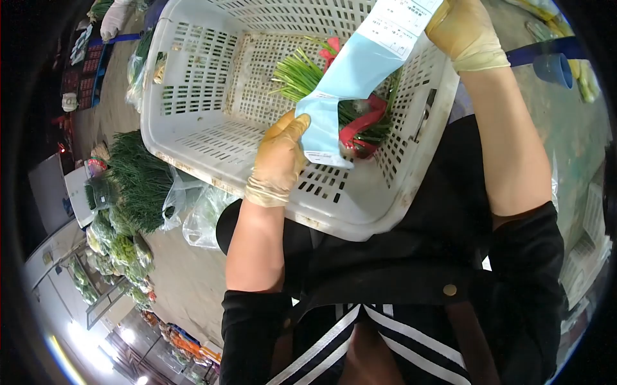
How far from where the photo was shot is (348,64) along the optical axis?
0.169 meters

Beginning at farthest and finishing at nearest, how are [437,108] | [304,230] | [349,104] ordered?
1. [349,104]
2. [304,230]
3. [437,108]

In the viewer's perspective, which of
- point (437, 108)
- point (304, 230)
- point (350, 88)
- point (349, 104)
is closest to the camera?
point (350, 88)

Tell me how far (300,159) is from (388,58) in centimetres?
18.3

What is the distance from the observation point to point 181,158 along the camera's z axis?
389mm

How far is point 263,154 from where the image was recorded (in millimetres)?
230

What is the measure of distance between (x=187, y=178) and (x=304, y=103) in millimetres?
469

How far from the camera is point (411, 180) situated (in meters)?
0.272

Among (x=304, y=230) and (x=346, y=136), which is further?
(x=346, y=136)

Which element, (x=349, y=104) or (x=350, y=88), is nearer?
(x=350, y=88)

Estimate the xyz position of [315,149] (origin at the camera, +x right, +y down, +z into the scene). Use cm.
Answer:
(-0.3, -5.5, 26.2)

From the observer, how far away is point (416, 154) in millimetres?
271

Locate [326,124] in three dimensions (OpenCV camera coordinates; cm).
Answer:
(1.2, -8.7, 25.2)

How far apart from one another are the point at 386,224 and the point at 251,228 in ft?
0.692

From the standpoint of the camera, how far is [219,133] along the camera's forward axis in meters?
0.565

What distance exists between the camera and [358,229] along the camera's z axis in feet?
1.083

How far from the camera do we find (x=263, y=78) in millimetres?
602

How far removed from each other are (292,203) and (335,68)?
248 millimetres

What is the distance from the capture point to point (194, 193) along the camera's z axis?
0.614m

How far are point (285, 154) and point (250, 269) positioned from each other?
0.567 feet

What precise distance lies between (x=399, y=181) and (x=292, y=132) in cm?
19.3

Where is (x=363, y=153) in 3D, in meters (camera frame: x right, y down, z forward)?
(0.146, -0.115, 0.611)

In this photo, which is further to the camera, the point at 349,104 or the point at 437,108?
the point at 349,104
